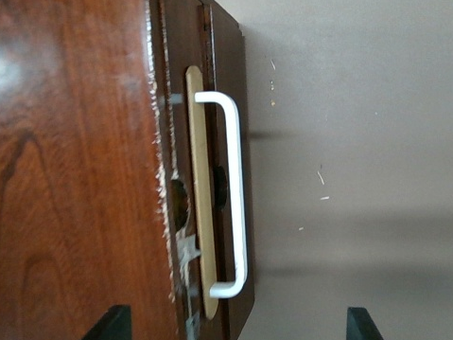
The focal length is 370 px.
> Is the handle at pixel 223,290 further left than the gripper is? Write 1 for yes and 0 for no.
1
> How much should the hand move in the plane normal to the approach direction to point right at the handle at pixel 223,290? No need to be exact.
2 cm left, then 4 cm down.
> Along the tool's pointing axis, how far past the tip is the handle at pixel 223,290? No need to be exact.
13 cm.
